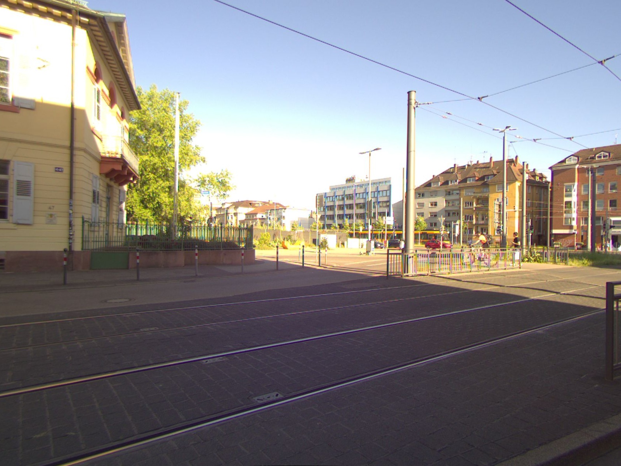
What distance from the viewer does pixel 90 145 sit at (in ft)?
49.1

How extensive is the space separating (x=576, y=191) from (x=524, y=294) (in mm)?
87338

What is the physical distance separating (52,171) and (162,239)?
444cm

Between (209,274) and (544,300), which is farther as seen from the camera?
(209,274)

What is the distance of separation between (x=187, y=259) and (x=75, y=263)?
4.27 m

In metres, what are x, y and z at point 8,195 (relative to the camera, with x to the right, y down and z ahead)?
(-10.16, -1.22, 12.52)

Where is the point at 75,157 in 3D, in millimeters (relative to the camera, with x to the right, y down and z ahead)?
(-8514, -2633, 13589)

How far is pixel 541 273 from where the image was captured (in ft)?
49.1

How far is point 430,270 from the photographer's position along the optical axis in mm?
14797

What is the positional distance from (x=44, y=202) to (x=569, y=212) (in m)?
92.8

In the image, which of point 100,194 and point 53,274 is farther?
point 100,194

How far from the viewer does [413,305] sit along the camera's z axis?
7605mm

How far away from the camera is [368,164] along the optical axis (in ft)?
111

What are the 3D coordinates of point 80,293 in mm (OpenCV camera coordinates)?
(-5435, 1381, 8838)

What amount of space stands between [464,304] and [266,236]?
37.6 m

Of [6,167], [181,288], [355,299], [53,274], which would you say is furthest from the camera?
[6,167]

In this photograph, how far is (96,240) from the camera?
16.2m

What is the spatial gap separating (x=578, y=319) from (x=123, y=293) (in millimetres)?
9304

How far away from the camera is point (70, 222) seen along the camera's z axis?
13515 millimetres

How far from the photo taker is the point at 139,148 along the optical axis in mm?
52465

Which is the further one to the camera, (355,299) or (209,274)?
(209,274)

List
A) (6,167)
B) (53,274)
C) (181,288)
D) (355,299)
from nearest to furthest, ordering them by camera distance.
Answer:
1. (355,299)
2. (181,288)
3. (53,274)
4. (6,167)

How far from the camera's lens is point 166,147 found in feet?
167
